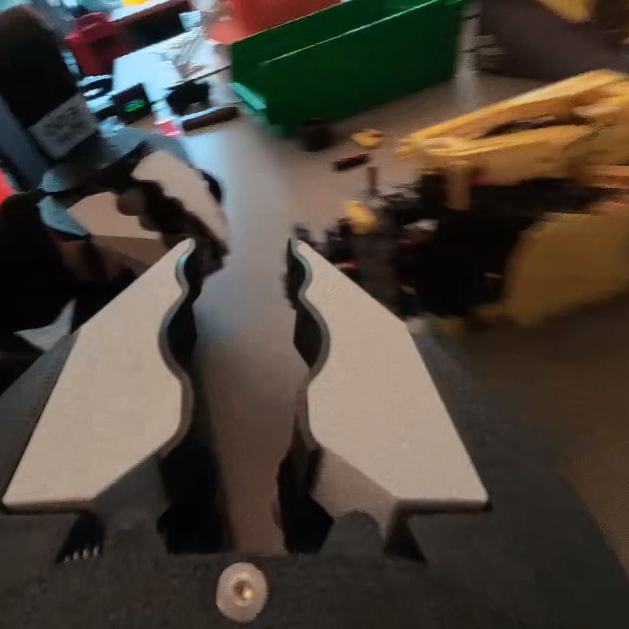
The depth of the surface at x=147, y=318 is 0.094 meters.
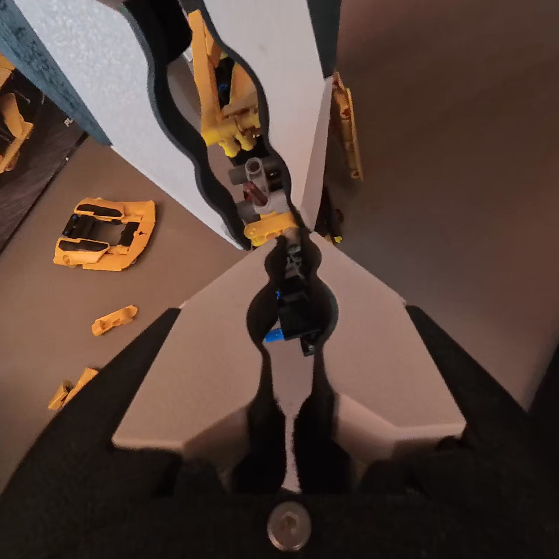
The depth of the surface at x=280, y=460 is 0.206 meters.
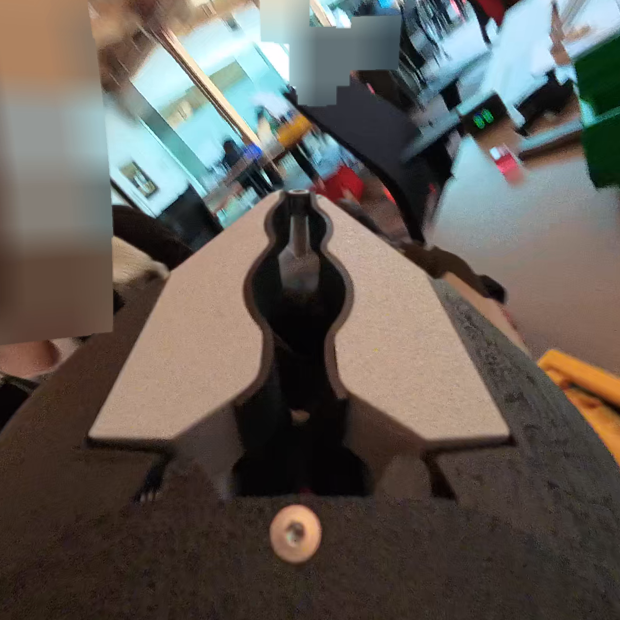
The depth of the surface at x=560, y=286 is 0.413 meters.
